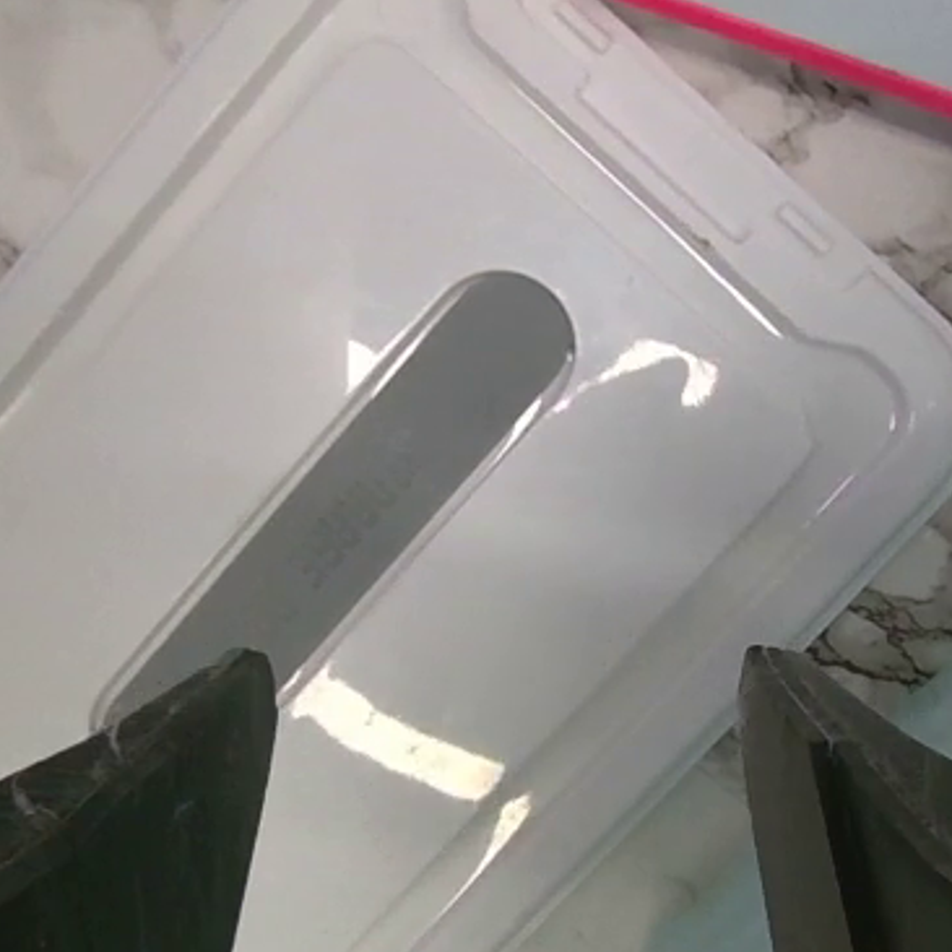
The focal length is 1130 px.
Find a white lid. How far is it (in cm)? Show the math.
Pixel: (360, 453)
Edge pixels: (42, 242), (650, 799)
Span in pixels = √((650 - 42)² + (799 - 242)²) = 825 px
Real span ≈ 21.9 cm
Distance = focal length × real span / span in pixels = 1130 × 21.9 / 825 = 30.0 cm
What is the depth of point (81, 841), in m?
0.086
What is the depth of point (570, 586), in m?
0.300
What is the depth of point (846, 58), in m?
0.259
